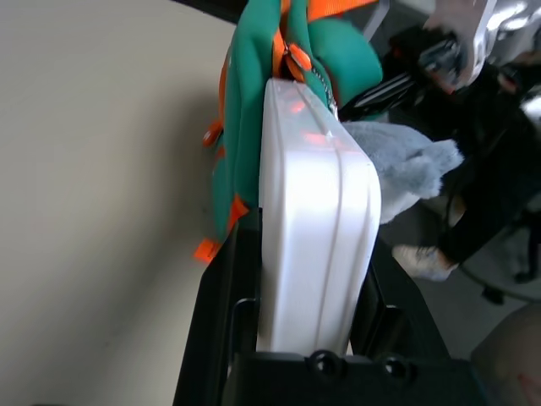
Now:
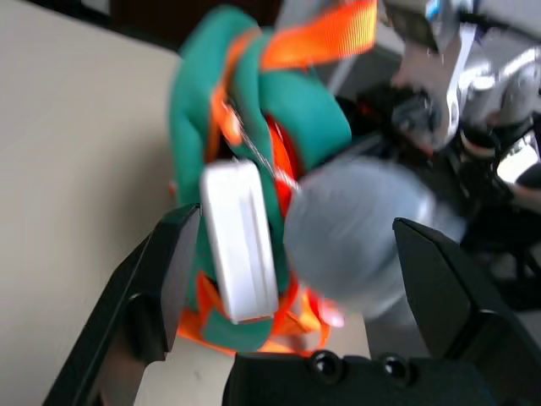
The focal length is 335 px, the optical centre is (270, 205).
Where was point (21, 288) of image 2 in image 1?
[85, 210]
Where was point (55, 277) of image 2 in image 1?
[111, 203]
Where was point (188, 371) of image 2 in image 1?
hidden
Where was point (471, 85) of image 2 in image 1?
[501, 26]
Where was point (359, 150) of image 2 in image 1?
[387, 89]
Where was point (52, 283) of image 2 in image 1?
[110, 207]
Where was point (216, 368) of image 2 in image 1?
hidden
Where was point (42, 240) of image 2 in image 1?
[98, 171]
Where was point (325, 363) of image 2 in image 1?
on the gripper
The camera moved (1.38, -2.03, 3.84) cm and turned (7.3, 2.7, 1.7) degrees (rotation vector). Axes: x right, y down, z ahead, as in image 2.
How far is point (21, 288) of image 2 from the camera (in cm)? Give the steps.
In image 1: (85, 210)
Lens distortion: small
Without the rotation = (85, 210) rotated by (-7.3, -2.7, -1.7) degrees = (62, 260)
Disparity in x = 62 - 21 = 41 px
Pixels from centre = 62 - 270 = -208 px
Depth = (focal length * move right - pixels from centre * move ahead) / disparity = (335 * 1.38 - (-208) * 3.84) / 41 = (462.3 - (-798.72)) / 41 = 1261.02 / 41 = 30.8 cm
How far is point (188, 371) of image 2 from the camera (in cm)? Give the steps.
In image 1: hidden, so can't triangulate
Depth by eye: about 31.4 cm
